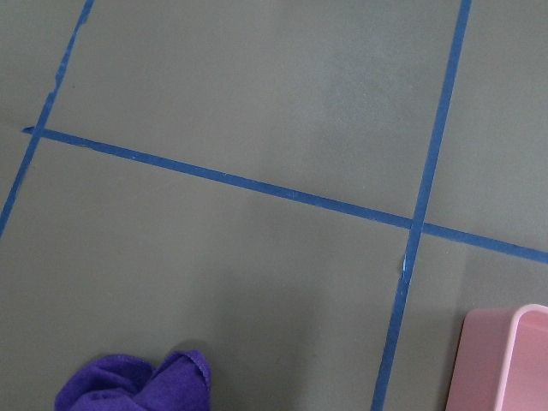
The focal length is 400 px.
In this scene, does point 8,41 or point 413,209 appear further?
point 8,41

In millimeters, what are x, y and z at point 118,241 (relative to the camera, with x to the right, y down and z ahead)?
(-156, 37, 394)

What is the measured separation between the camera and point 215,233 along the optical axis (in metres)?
0.388

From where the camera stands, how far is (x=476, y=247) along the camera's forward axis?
36.7cm

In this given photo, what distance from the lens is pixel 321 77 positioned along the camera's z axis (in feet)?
1.341

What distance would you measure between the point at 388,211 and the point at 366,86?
12.9 centimetres

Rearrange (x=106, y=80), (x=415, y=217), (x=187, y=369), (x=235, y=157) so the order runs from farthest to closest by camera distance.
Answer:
(x=106, y=80), (x=235, y=157), (x=415, y=217), (x=187, y=369)

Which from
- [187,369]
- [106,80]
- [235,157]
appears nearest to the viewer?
[187,369]

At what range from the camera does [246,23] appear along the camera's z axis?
42.7cm

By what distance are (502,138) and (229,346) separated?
32.8cm

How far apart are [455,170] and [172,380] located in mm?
321

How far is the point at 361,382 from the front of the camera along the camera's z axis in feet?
1.161

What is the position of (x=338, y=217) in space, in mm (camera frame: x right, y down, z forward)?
(61, 12, 382)

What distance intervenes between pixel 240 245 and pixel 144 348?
0.433 feet

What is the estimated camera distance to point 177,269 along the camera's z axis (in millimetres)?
385

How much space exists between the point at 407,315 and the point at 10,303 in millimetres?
384

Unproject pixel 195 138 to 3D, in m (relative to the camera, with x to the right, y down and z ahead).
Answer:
(-0.082, -0.068, 0.407)

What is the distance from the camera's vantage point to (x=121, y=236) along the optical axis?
1.294 feet

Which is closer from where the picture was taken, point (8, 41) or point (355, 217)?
point (355, 217)

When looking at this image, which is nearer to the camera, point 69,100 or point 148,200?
point 148,200

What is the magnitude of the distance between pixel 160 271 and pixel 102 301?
64mm

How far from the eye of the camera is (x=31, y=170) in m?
0.415

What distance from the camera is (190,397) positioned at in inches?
13.02
